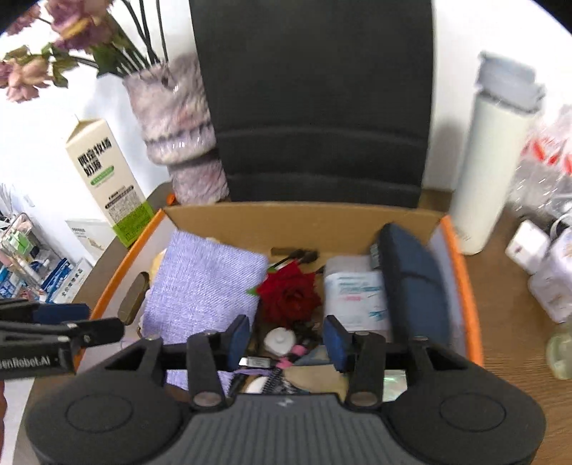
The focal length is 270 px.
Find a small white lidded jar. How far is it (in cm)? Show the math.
Pixel: (280, 341)
Opposite edges: (272, 354), (287, 329)
Apparent size = √((287 − 272)² + (354 − 329)²) = 29 px
Real size ≈ 2.7 cm
Depth = focal length × real size / apparent size = 270 × 2.7 / 29 = 25.1 cm
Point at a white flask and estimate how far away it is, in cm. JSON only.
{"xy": [490, 179], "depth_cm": 19.8}
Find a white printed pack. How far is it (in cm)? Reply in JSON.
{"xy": [358, 299], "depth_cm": 21.3}
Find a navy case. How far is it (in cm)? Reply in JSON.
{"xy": [411, 283], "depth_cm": 17.8}
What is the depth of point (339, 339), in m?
0.101
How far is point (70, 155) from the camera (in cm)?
23.9
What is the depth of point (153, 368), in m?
0.067
